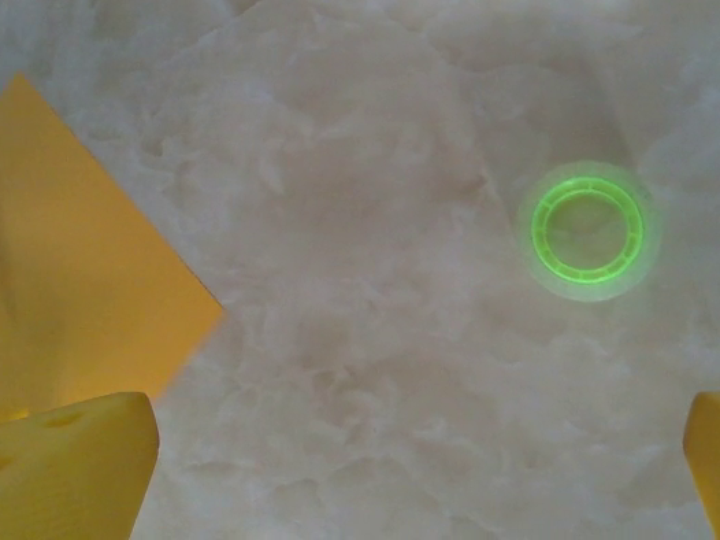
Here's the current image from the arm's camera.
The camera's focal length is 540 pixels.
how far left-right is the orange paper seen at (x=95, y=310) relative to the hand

For the orange paper seen at (x=95, y=310): 15.0 cm left.

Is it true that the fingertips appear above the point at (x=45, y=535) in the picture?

Yes.

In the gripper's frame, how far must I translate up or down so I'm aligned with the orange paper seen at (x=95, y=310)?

The up/down move of the end effector in its own frame that lines it up with the orange paper seen at (x=95, y=310) is 7.4 cm down.

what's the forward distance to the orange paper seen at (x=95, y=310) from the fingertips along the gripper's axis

About 13.6 cm.

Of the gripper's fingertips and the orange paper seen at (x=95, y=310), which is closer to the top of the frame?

The orange paper seen at (x=95, y=310) is closer to the top edge than the gripper's fingertips.

